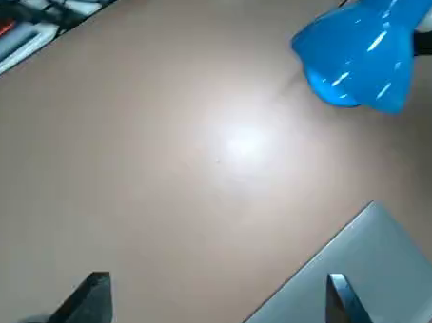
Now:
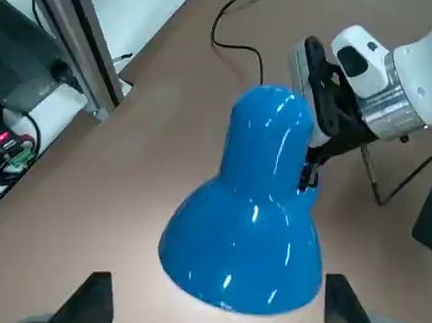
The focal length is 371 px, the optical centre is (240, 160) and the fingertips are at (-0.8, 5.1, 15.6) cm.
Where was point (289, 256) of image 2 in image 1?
[395, 71]
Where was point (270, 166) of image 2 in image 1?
out of view
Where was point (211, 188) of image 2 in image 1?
[353, 6]
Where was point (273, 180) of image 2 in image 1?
[406, 7]
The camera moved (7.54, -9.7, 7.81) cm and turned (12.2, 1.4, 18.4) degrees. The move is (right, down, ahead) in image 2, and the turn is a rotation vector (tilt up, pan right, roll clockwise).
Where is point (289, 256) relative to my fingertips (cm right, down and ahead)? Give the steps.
Match in image 1: (395, 71)
Lens distortion: small
With the camera's turn undone = (395, 71) rotated by (-12.2, -1.4, -18.4) degrees = (357, 110)
Disparity in y = 110 - 256 = -146 px
Pixels from centre = 110 - 160 = -50 px
Depth = (focal length * move down - pixels from centre * move ahead) / disparity = (371 * (-9.7) - (-50) * 7.81) / (-146) = (-3598.7 - (-390.5)) / (-146) = -3208.2 / (-146) = 22.0 cm
Right of the camera = (x - centre x) * depth / focal length = (289 - 240) * 22.0 / 371 = 2.9 cm
Down from the camera = (y - centre y) * depth / focal length = (256 - 160) * 22.0 / 371 = 5.7 cm
From the fingertips = (right, down, depth) - fingertips = (2.9, 5.7, 22.0) - (-0.8, 5.1, 15.6) = (3.7, 0.6, 6.4) cm
Between the fingers? no
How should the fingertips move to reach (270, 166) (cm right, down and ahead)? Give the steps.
Match in image 1: out of view, so can't triangulate
Depth ≈ 22.0 cm
Right of the camera = (x - centre x) * depth / focal length = (270 - 240) * 22.0 / 371 = 1.8 cm
Down from the camera = (y - centre y) * depth / focal length = (166 - 160) * 22.0 / 371 = 0.4 cm
From the fingertips = (right, down, depth) - fingertips = (1.8, 0.4, 22.0) - (-0.8, 5.1, 15.6) = (2.6, -4.7, 6.4) cm
Between the fingers? no
